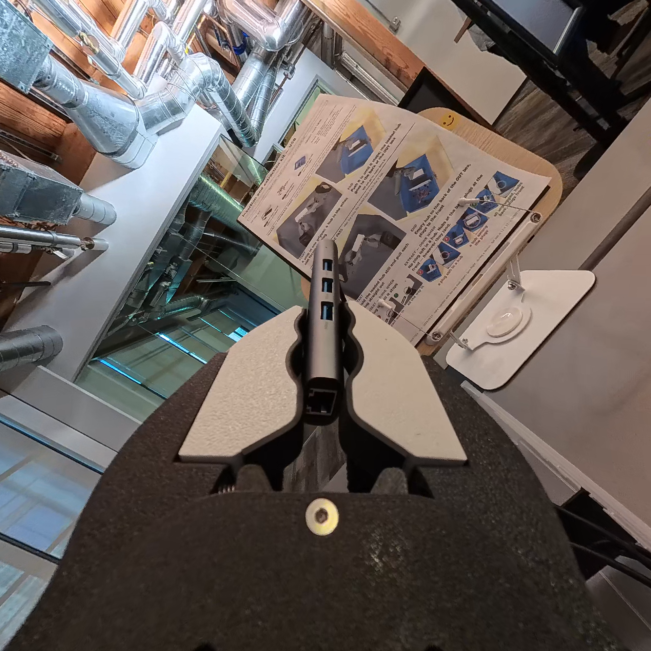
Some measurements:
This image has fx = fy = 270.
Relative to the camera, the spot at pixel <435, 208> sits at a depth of 0.39 m.
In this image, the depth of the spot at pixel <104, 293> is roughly 2.62 m.
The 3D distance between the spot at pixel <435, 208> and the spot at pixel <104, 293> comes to 3.18 m.
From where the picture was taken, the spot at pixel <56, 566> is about 1.94 m away.
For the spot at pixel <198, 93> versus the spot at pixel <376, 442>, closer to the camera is the spot at pixel <376, 442>.
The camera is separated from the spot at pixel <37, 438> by 2.53 m.
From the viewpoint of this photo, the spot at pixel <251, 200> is 0.55 m away.
